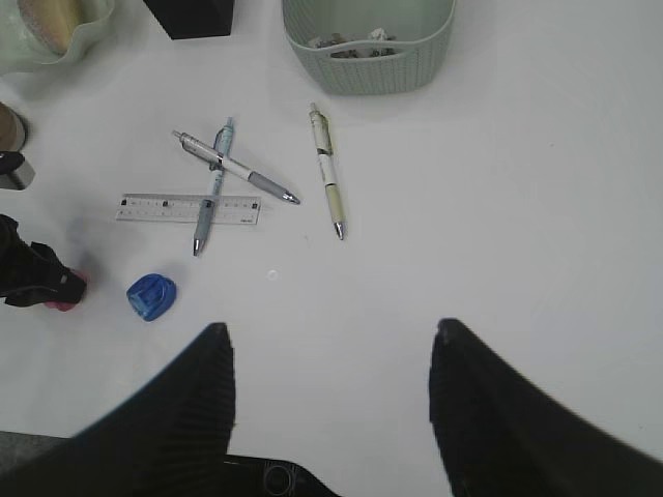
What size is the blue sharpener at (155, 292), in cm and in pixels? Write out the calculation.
Physical size: about 4.2 cm
Edge pixels: (134, 310), (170, 280)
Apparent size = sqrt((170 - 134)^2 + (310 - 280)^2) = 47 px
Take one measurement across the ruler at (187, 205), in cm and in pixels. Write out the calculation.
Physical size: about 2.8 cm
Edge pixels: (187, 222), (188, 195)
Apparent size = sqrt((188 - 187)^2 + (222 - 195)^2) = 27 px
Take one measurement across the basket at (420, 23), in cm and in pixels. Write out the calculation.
Physical size: about 13.3 cm
Edge pixels: (293, 47), (445, 47)
Apparent size = 445 - 293 = 152 px
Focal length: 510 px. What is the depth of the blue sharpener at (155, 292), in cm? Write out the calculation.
Depth = focal length * physical size / apparent size = 510 * 4.2 / 47 = 45.6 cm
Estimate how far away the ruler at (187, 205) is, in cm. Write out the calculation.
Depth = focal length * physical size / apparent size = 510 * 2.8 / 27 = 52.9 cm
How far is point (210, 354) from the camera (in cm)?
10.0
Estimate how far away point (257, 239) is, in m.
0.492
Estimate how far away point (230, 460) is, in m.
0.436
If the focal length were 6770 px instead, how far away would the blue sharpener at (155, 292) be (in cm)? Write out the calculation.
Depth = focal length * physical size / apparent size = 6770 * 4.2 / 47 = 605.0 cm
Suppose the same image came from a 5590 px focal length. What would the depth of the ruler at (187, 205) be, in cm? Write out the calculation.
Depth = focal length * physical size / apparent size = 5590 * 2.8 / 27 = 579.7 cm
